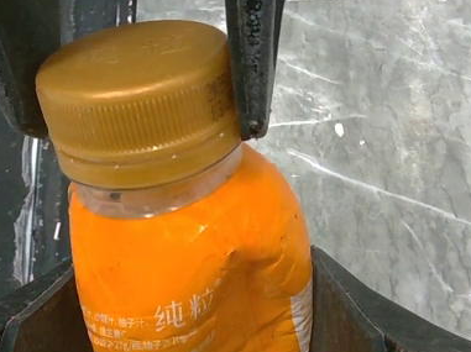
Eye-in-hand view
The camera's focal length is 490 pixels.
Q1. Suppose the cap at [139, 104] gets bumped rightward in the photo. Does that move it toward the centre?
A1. yes

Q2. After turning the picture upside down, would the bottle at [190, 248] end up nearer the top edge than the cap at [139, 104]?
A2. yes

